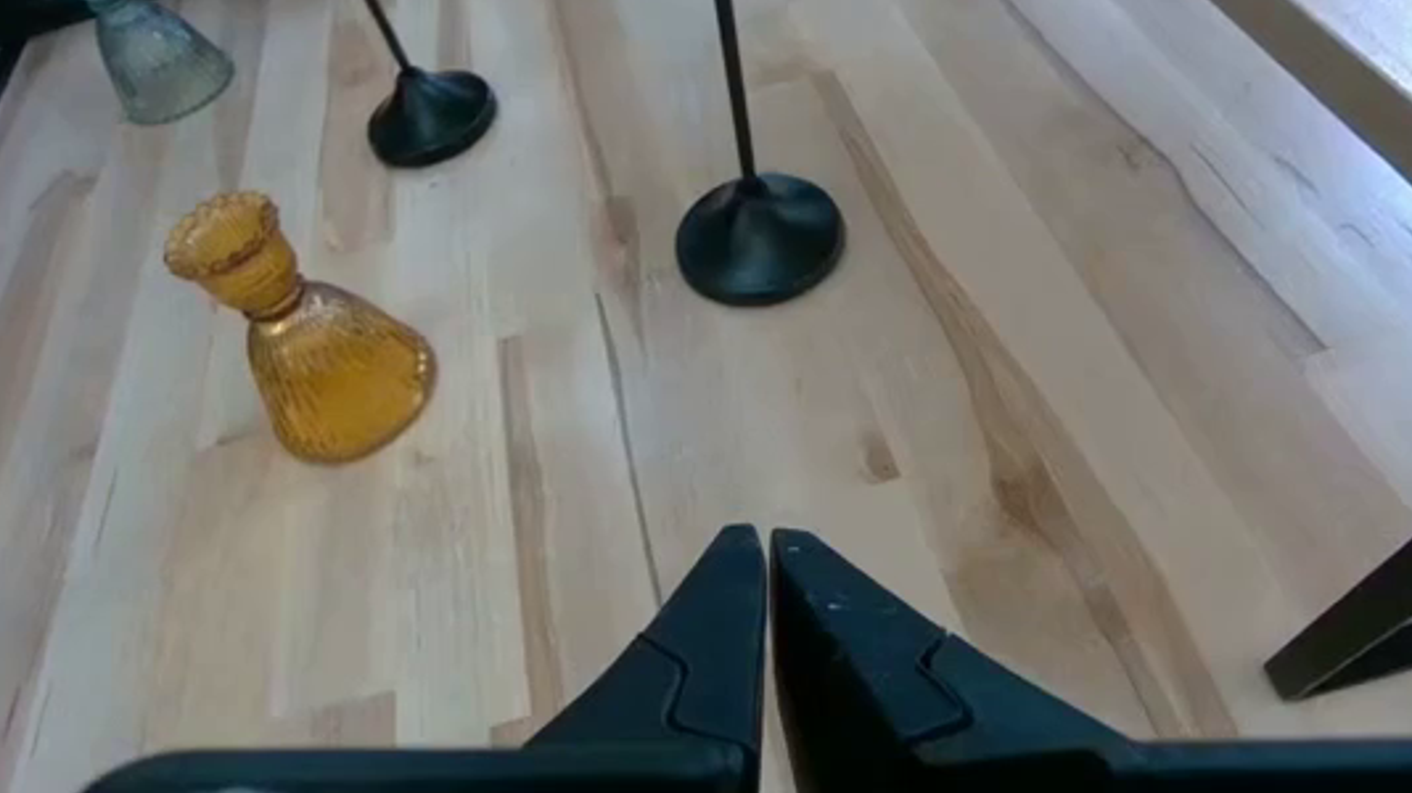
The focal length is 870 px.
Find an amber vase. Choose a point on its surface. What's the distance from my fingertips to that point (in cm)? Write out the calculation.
Where the fingertips would meet: pixel (782, 579), depth ≈ 10.9 cm
Amber vase: pixel (342, 363), depth ≈ 31.6 cm
Ahead = object depth - fingertip depth = 31.6 - 10.9 = 20.7 cm
Right of the fingertips ≈ -14.1 cm
Down from the fingertips ≈ -4.4 cm
Distance = √(ahead² + right² + down²) = √(20.7² + (-14.1)² + (-4.4)²) = 25.4 cm
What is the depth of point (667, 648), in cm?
7.3
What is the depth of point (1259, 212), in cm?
31.4
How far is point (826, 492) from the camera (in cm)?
28.4
